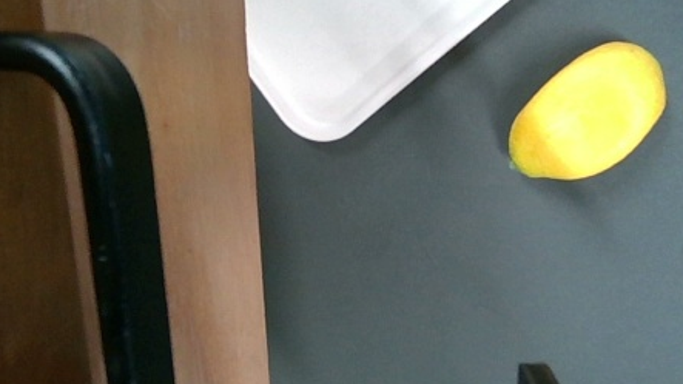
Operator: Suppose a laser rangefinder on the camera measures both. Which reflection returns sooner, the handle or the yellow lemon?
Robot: The handle.
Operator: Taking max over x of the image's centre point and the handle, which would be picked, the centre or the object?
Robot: The centre.
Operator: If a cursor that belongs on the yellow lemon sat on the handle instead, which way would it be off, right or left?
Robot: Left.
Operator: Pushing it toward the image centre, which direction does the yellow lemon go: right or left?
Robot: Left.
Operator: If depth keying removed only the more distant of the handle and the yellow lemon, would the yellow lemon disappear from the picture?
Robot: Yes.
